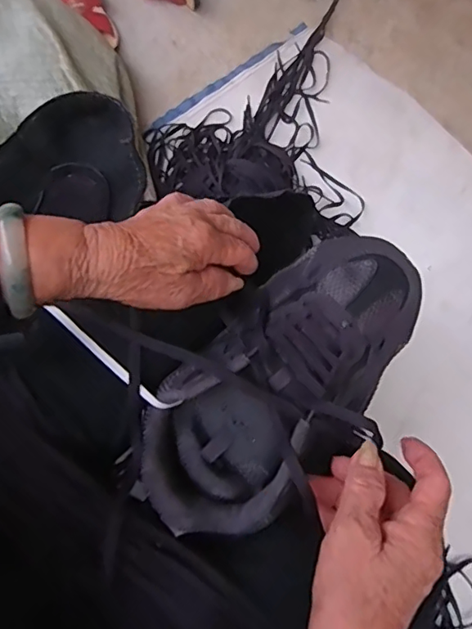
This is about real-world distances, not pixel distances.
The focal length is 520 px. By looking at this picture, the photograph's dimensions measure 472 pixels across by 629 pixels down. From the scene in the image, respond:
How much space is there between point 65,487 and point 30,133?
316 millimetres

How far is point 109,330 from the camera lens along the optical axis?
37.3 centimetres

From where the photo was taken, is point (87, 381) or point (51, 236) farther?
point (87, 381)

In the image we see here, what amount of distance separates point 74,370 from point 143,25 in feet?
2.614

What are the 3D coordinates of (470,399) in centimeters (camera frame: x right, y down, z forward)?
(35.1, 11.4, 80.7)

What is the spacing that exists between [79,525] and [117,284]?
0.523 ft

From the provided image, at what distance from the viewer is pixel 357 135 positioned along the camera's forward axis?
85.5 cm

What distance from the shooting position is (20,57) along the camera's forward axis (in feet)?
2.339

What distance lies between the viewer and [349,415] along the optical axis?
14.18 inches

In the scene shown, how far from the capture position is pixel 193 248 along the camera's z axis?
31.8cm

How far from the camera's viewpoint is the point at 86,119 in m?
0.482

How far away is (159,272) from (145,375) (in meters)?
0.104

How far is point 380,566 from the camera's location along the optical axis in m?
0.294

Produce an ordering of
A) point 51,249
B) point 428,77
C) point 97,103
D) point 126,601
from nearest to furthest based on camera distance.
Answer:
1. point 51,249
2. point 126,601
3. point 97,103
4. point 428,77

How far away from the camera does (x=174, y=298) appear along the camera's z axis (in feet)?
1.055

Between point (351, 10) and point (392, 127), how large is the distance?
0.272 meters

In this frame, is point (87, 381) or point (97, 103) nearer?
point (87, 381)

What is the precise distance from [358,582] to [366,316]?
16.3 centimetres

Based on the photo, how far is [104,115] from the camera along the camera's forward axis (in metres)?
0.481

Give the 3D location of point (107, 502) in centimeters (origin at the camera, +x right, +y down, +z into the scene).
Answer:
(-8.3, 11.4, 36.7)

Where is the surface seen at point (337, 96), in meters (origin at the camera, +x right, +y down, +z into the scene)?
(0.183, -0.396, 0.865)

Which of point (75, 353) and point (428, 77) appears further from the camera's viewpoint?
point (428, 77)

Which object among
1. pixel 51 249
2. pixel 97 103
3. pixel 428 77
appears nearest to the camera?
pixel 51 249
